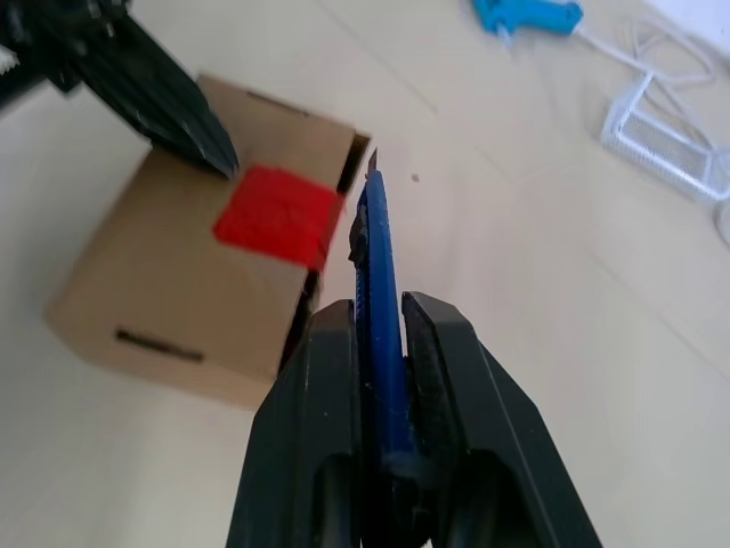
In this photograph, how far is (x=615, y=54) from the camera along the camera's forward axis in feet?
1.525

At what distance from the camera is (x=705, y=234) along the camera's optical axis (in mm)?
380

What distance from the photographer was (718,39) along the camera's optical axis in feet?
1.714

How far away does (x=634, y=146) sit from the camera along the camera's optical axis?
390mm

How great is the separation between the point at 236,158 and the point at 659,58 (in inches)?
20.52

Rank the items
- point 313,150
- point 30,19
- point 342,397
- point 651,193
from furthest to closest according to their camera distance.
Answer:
point 651,193 → point 313,150 → point 30,19 → point 342,397

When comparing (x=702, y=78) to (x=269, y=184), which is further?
(x=702, y=78)

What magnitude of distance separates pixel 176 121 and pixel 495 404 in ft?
0.585

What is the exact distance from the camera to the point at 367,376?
73 millimetres

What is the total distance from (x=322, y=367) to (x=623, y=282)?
0.336 meters

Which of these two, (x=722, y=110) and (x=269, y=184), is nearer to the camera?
(x=269, y=184)

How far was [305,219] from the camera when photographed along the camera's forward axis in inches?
8.24

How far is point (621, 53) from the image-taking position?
0.471m

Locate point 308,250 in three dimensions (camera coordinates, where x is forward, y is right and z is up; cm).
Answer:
(20.2, -2.1, 0.9)

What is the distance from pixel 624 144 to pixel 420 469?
42.8 centimetres

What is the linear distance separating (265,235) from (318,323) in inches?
5.10

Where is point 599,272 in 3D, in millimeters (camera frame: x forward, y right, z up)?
(332, 181, -1)

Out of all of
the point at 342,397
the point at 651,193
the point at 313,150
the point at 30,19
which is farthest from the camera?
the point at 651,193

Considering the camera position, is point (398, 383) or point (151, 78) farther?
point (151, 78)

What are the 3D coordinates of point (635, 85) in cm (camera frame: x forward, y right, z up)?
(45.4, 28.6, 19.0)

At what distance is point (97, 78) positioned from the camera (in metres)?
0.178

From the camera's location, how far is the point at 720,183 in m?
0.389

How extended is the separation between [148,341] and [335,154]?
0.134 metres
